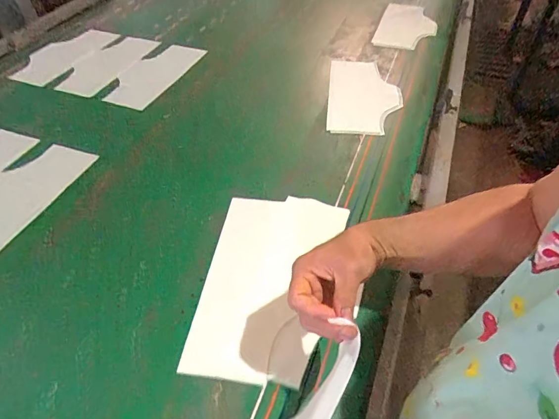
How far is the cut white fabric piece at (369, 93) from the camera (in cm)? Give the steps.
Edge pixels: (327, 97), (402, 97)
Physical size ≈ 18.3 cm
Size in pixels = 402 − 327 = 75 px
Focal length ≈ 390 px
Distance from the camera = focal length × physical size ÷ size in pixels = 390 × 18.3 ÷ 75 = 95.2 cm
